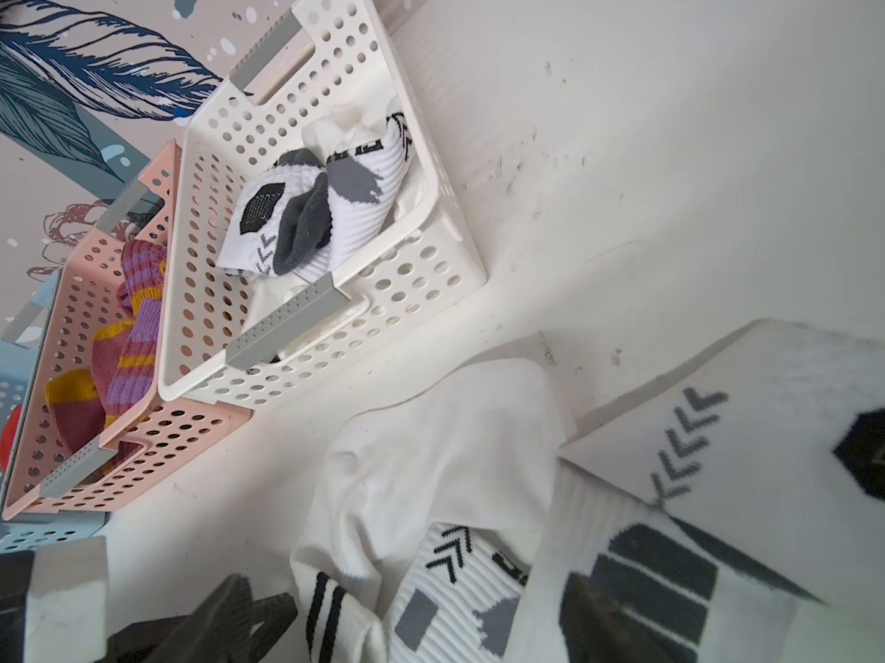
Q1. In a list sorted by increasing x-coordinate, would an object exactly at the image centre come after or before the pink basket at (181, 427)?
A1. After.

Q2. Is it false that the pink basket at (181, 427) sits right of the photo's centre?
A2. Yes.

